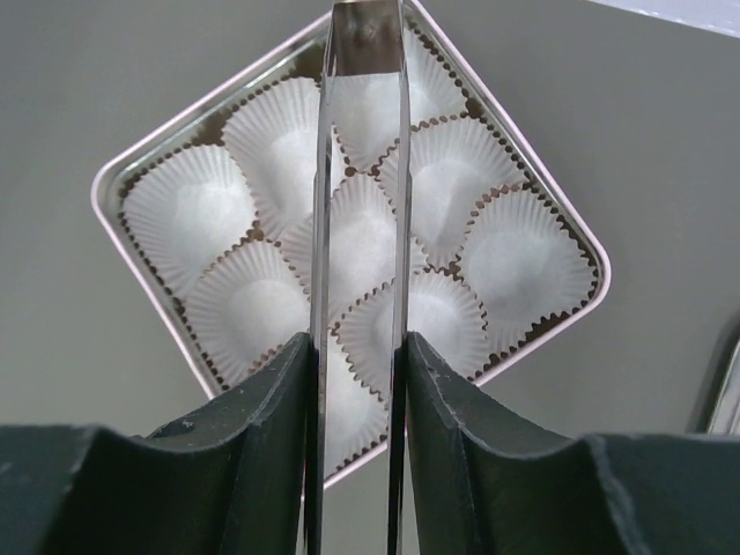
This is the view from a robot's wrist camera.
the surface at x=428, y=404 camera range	3.6 inches
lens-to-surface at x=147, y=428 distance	10.1 inches
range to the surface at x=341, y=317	8.6 inches
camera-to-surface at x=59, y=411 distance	10.2 inches
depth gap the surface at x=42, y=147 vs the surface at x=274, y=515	7.7 inches
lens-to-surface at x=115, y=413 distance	10.1 inches
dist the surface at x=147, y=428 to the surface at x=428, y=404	8.7 inches
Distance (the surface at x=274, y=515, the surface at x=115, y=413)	8.7 inches
